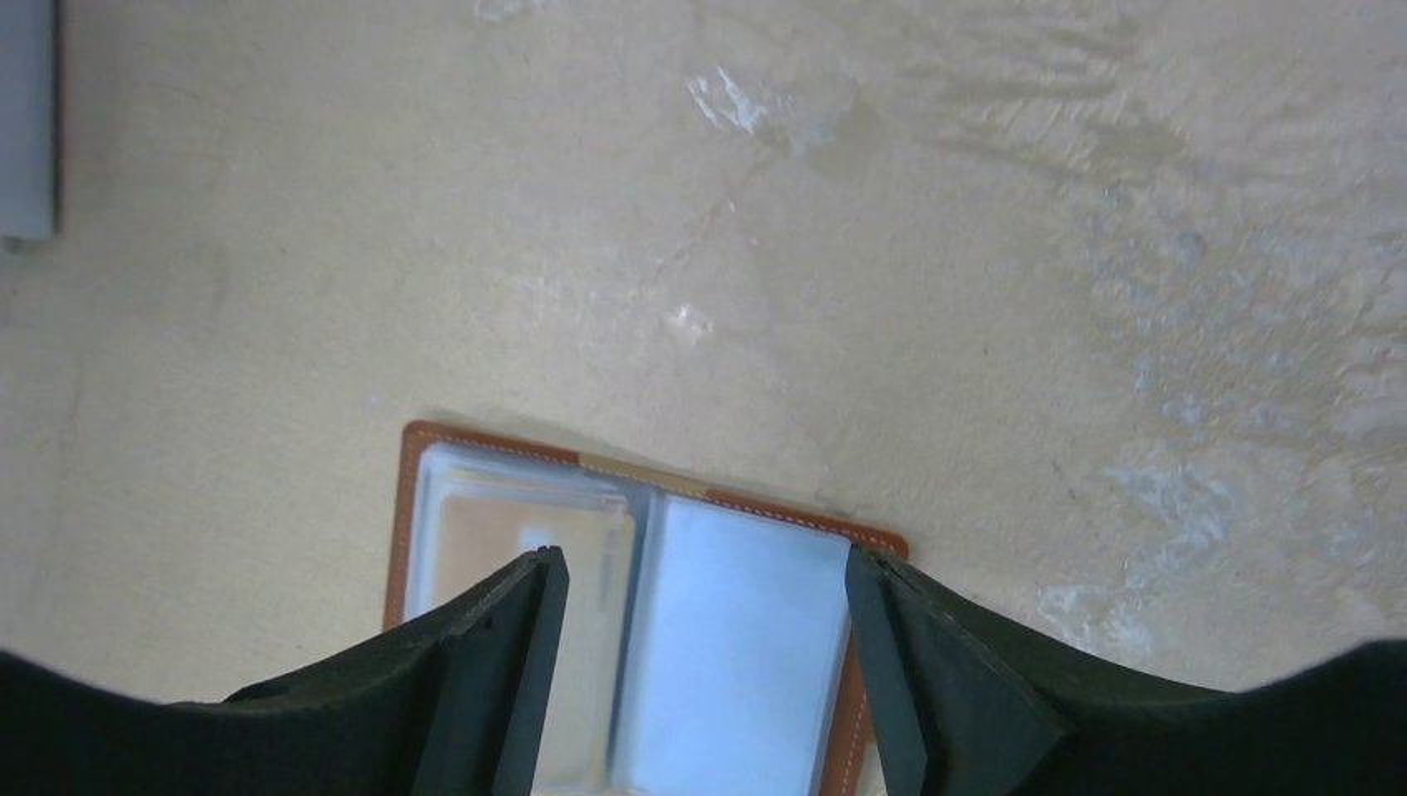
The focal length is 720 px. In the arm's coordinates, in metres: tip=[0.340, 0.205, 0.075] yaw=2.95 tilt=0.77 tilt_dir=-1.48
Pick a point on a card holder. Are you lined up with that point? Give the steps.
Card holder: at (705, 703)
Where the gripper would land if it went straight down: (767, 481)
Gap right in the picture ≈ -0.018 m
Gap up in the picture ≈ -0.070 m
Picture right, in the arm's axes = (cos(yaw), sin(yaw)) = (cos(2.95), sin(2.95)) = (-0.982, 0.190)
Picture up, in the arm's axes = (-sin(yaw), cos(yaw)) = (-0.190, -0.982)
Move = gap right × picture right + gap up × picture up = -0.018 × (-0.982, 0.190) + (-0.070) × (-0.190, -0.982) = (0.031, 0.065) m
Goal = tip + move = (0.340, 0.205) + (0.031, 0.065) = (0.371, 0.270) m
Distance to move = √(0.031² + 0.065²) = 0.072 m
Lined up (within 0.02 m)? 0.072 ≥ 0.02, so no
